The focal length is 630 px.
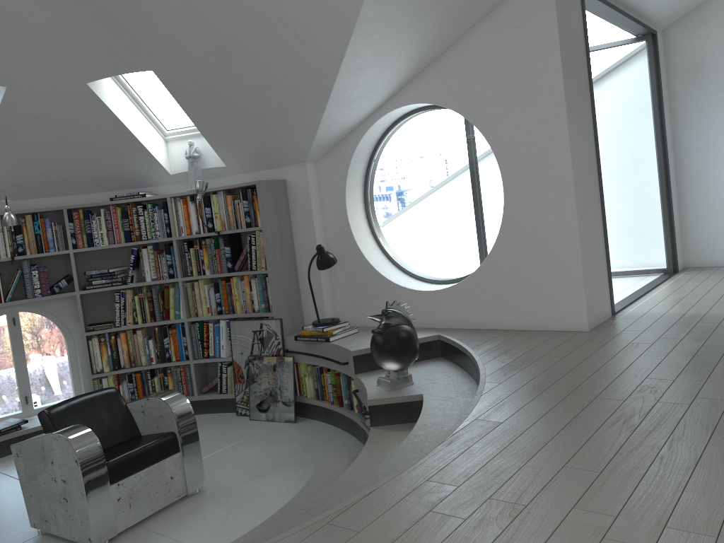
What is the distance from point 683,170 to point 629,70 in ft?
73.1

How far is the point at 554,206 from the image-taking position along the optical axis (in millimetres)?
4265

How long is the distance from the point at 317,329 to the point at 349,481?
1985mm

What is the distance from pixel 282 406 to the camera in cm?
530

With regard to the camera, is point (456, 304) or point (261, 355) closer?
point (456, 304)

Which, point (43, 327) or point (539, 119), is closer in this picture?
point (539, 119)

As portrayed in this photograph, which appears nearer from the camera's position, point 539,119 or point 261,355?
point 539,119

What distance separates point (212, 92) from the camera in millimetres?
4790

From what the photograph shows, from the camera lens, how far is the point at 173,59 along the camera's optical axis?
4.51 meters

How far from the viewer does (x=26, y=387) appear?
5.81m

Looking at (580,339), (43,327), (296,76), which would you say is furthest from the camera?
(43,327)

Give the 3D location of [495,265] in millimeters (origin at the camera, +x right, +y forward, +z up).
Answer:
(977, 4595, -94)

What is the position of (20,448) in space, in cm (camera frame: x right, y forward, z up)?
(-204, 373, -117)

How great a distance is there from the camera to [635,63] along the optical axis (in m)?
26.1

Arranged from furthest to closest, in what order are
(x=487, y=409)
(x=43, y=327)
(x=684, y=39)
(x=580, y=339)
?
(x=43, y=327) > (x=684, y=39) > (x=580, y=339) > (x=487, y=409)

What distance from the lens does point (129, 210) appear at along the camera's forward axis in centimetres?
575

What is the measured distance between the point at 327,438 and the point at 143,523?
149cm

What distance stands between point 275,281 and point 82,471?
2.37 m

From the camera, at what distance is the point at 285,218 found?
5.58 m

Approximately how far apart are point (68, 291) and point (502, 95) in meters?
4.20

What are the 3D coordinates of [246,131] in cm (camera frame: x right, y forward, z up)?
(-96, 520, 100)

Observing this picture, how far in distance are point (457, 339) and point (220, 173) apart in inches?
111

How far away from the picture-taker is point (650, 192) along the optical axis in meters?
26.3
